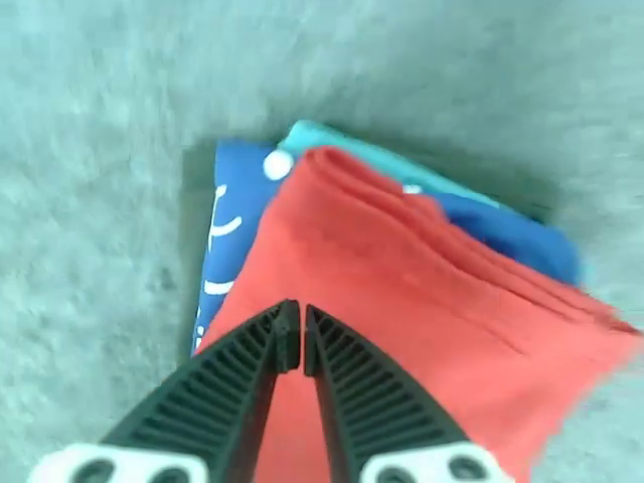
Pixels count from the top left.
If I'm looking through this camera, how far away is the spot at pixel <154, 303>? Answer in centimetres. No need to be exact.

Around 21 cm

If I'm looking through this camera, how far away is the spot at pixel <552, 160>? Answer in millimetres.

Around 219 mm

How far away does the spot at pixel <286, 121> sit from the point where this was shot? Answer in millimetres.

Around 200 mm

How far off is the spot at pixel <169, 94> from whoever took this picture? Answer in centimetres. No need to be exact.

Around 19 cm

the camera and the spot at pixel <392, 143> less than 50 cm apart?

Yes

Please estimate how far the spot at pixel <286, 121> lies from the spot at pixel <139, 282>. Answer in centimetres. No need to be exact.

Around 10 cm

